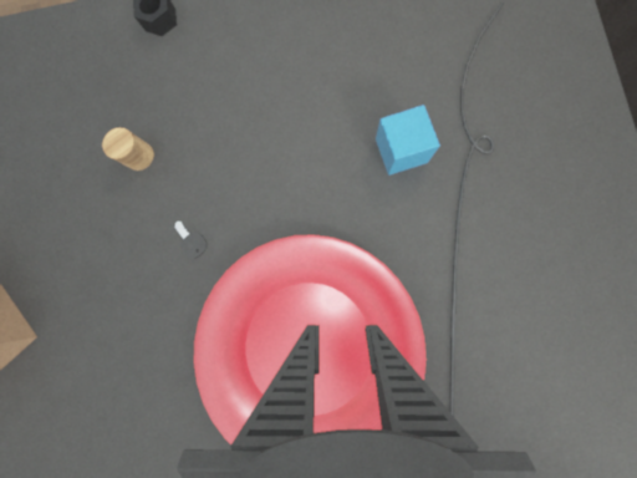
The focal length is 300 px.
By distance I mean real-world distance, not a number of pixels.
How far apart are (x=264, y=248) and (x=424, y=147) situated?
0.173m

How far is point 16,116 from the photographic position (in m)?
0.352

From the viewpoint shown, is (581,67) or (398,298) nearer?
(398,298)

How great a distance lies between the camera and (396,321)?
276mm

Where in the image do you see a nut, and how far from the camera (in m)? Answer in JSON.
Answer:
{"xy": [157, 20], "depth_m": 0.334}

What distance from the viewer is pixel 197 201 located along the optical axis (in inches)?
12.62

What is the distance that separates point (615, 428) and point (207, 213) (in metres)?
0.424

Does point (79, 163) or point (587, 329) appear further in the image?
point (79, 163)

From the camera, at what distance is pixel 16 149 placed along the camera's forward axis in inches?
13.63

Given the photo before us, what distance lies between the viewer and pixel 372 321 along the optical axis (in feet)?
0.931

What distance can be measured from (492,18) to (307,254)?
31.5 centimetres

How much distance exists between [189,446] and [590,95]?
20.56 inches

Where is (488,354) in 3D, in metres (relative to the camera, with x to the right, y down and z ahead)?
(0.156, 0.106, 0.278)

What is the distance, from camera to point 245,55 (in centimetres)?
34.0

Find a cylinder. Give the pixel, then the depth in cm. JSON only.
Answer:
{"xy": [127, 148], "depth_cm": 29.9}

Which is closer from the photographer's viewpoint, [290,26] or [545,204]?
[545,204]

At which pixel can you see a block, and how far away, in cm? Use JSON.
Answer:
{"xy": [406, 140], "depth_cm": 26.9}

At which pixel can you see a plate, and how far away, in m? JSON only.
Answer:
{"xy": [279, 313], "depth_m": 0.294}

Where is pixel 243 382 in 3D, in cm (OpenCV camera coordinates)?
(-7.1, 13.5, 28.5)

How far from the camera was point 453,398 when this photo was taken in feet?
0.892

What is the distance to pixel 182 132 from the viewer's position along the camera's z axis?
33.3cm
